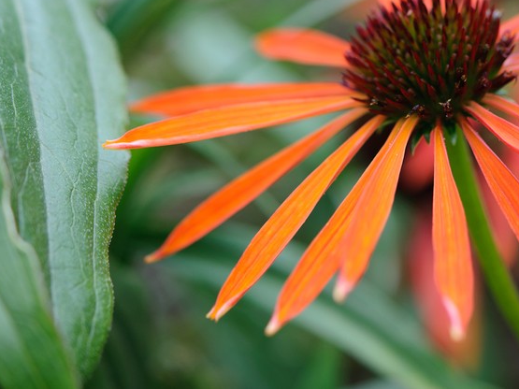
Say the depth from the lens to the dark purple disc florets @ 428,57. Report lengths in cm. 16.9 cm
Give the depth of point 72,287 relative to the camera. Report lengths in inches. 5.2 in
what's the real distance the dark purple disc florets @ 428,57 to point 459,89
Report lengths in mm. 8 mm
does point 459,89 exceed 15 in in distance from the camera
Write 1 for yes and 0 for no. 0
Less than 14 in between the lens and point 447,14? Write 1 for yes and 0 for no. 1
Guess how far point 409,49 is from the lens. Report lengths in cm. 17.4 cm
